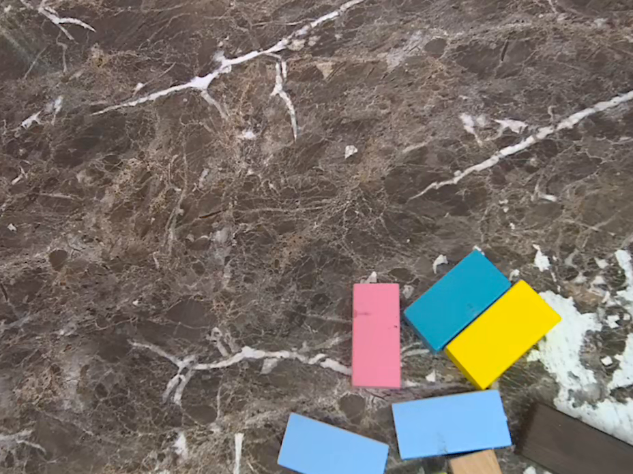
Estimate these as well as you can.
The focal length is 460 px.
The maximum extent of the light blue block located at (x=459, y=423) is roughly 6.0 centimetres.
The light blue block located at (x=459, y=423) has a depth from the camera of 25.6 centimetres.
